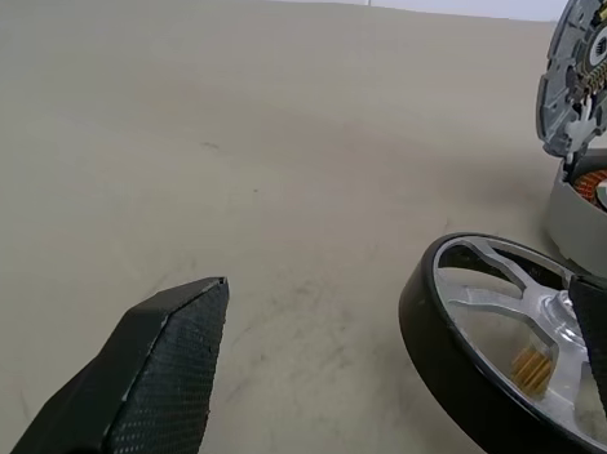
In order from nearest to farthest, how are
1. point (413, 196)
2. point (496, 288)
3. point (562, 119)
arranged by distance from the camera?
point (496, 288), point (562, 119), point (413, 196)

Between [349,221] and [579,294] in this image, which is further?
[349,221]

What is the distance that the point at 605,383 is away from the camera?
0.279 ft

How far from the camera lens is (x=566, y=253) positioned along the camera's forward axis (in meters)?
0.193

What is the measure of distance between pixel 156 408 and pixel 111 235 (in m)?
0.151

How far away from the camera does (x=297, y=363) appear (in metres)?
0.150

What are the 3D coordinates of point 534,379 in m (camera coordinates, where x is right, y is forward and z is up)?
(0.060, 0.125, -0.040)

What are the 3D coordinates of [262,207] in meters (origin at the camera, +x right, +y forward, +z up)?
(-0.017, 0.229, 0.008)

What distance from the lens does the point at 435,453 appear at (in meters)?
0.124

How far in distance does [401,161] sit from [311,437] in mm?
178

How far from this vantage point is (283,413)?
0.134m

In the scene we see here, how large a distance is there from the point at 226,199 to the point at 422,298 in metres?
0.133

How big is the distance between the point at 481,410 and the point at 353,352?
0.187ft

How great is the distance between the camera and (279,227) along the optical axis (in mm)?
214

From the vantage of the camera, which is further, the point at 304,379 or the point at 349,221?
the point at 349,221

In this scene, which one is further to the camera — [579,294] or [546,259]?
[546,259]

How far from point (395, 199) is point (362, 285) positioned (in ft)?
0.228

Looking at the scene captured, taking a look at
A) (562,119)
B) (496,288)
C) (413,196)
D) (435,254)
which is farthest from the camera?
(413,196)

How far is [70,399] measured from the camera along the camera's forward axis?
6.3 cm

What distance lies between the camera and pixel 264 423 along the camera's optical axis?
0.431 feet

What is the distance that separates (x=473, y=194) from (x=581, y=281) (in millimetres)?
156

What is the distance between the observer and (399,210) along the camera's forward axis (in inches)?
8.98

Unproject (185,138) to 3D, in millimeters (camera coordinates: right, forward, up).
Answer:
(-66, 293, 49)
